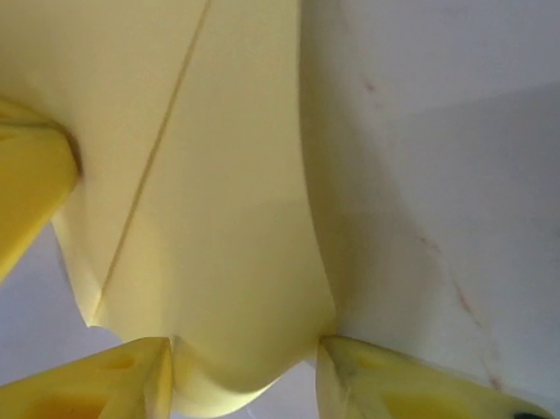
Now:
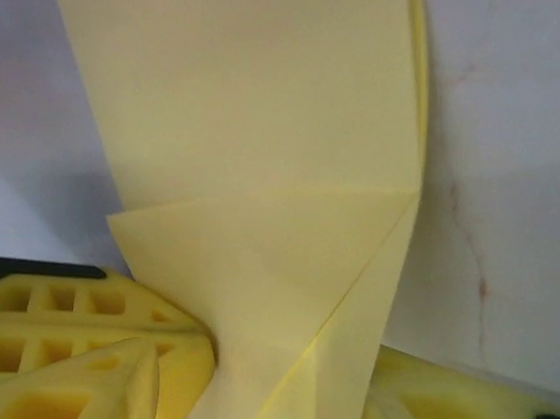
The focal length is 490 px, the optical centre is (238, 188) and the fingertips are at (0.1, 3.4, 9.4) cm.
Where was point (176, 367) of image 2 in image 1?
[18, 154]
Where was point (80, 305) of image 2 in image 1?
out of view
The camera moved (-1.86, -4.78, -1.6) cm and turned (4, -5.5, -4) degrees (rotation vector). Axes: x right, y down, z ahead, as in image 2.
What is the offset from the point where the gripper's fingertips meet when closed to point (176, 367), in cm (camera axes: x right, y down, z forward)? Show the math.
Match in image 1: (18, 154)
Lens distortion: small
With the camera's turn undone = (18, 154) rotated by (-4, 5.5, 4) degrees = (75, 176)
Disparity in y = 176 − 367 = -191 px
Pixels from centre = 176 − 188 = -12 px
Depth = (focal length × move down − pixels from centre × move ahead) / disparity = (490 × (-4.78) − (-12) × (-1.6)) / (-191) = (-2342.2 − 19.2) / (-191) = -2361.4 / (-191) = 12.4 cm
Right of the camera = (x − centre x) × depth / focal length = (176 − 238) × 12.4 / 490 = -1.6 cm
Down from the camera = (y − centre y) × depth / focal length = (367 − 188) × 12.4 / 490 = 4.5 cm
Offset = (right, down, depth) − fingertips = (-1.6, 4.5, 12.4) − (0.1, 3.4, 9.4) = (-1.7, 1.1, 3.0) cm
Would closing now pinch that exact spot? no
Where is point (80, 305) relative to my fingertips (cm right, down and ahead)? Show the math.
Match in image 1: out of view, so can't triangulate
Estimated depth ≈ 13.1 cm
Right of the camera = (x − centre x) × depth / focal length = (80 − 238) × 13.1 / 490 = -4.2 cm
Down from the camera = (y − centre y) × depth / focal length = (305 − 188) × 13.1 / 490 = 3.1 cm
Offset = (right, down, depth) − fingertips = (-4.2, 3.1, 13.1) − (0.1, 3.4, 9.4) = (-4.3, -0.3, 3.7) cm
Would closing now pinch that exact spot? no
